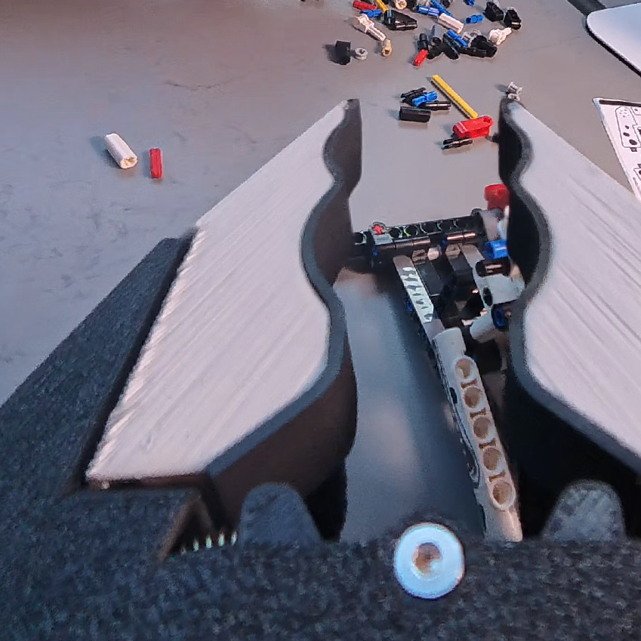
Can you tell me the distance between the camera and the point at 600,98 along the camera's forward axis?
0.343 m

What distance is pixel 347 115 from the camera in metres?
0.122

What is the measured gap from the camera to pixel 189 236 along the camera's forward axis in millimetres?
99

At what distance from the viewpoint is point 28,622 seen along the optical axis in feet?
0.212

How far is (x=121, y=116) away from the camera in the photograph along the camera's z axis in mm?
286
